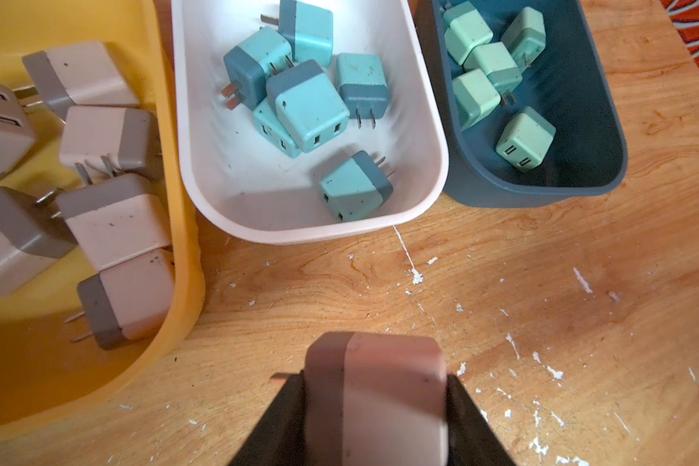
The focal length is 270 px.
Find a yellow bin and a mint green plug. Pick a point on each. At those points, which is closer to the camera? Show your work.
Yellow bin: pixel (68, 377), depth ≈ 16.0 cm
Mint green plug: pixel (525, 142), depth ≈ 25.2 cm
Comparison: 16.0 < 25.2
Closer to the camera: yellow bin
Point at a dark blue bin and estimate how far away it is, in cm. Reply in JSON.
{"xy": [563, 88], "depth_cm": 27.6}
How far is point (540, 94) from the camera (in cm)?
30.0
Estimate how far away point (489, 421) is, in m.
0.212
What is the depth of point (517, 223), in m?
0.264
